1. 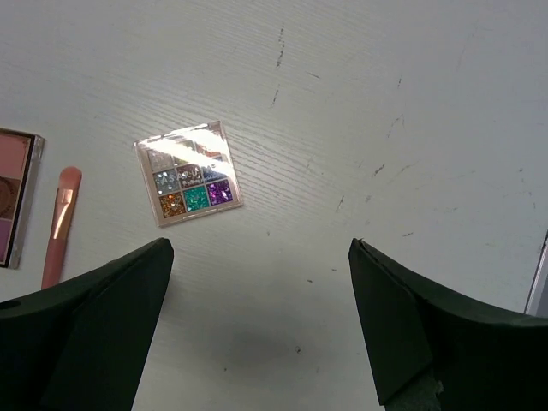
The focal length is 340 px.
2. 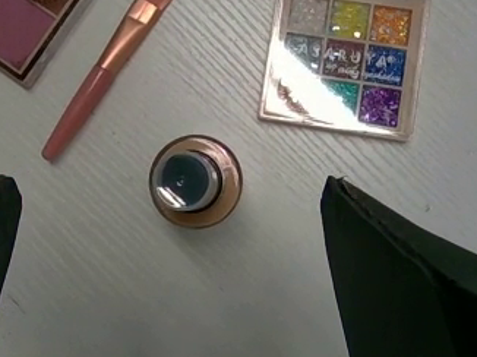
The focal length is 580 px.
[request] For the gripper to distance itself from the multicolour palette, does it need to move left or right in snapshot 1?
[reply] Right.
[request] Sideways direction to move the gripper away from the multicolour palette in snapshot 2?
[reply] Left.
